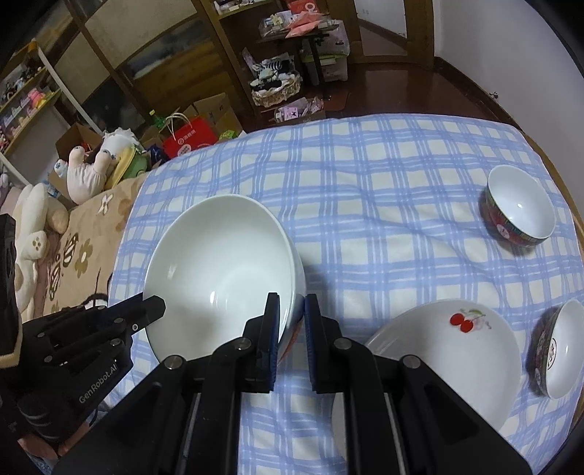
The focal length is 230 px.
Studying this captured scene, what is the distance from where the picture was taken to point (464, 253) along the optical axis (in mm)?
194

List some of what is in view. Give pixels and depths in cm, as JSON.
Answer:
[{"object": "cherry plate", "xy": [456, 351], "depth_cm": 15.1}, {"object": "dark polished wood floor", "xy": [394, 88], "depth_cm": 111.1}, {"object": "blue-and-white checked cloth", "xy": [365, 205], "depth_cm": 25.4}]

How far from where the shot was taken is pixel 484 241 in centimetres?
18.8

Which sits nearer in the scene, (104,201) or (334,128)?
(334,128)

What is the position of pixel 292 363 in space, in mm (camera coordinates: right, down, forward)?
(1, 122, 205)

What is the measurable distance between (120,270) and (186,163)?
0.849ft

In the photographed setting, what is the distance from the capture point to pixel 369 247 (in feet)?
0.755

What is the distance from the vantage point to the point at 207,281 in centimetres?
18.9

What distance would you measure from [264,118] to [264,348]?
1.241 metres

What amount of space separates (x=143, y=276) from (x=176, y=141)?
77.7cm

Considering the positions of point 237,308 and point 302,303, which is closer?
point 302,303

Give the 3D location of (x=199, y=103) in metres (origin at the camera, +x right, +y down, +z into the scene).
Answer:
(-0.529, -0.798, 1.039)

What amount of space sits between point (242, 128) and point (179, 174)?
2.948 feet

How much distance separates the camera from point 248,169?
337mm

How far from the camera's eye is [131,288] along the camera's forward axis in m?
0.296

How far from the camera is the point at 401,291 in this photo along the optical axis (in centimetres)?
20.3

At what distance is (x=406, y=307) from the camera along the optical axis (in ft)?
0.643

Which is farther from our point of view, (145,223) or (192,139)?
(192,139)
